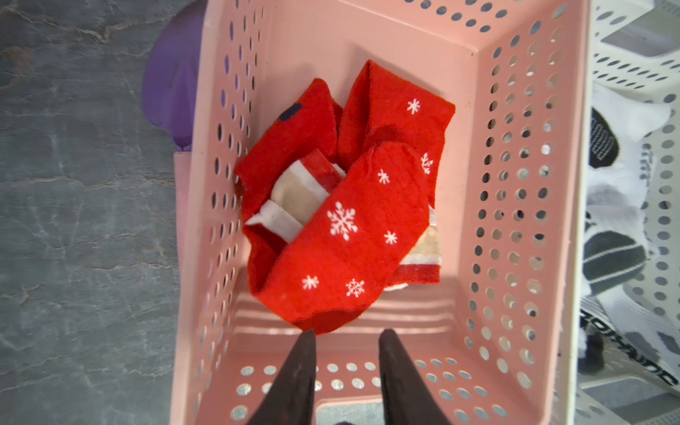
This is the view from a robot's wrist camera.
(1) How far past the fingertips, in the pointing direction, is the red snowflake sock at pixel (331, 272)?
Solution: 61 millimeters
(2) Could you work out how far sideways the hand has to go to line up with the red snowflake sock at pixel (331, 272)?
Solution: 7 millimeters left
